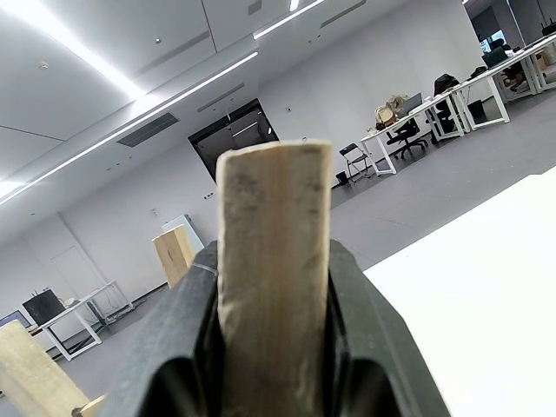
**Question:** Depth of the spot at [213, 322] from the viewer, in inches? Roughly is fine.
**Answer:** approximately 2 inches

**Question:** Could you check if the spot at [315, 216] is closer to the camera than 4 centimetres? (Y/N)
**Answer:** N

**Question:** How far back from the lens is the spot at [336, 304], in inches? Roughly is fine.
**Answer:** approximately 2 inches

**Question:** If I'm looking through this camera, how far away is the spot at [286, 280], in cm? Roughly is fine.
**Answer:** approximately 6 centimetres

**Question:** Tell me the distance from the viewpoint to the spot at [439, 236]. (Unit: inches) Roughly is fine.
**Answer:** approximately 19 inches

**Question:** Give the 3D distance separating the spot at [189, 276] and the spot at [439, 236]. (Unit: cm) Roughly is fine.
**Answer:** approximately 51 centimetres

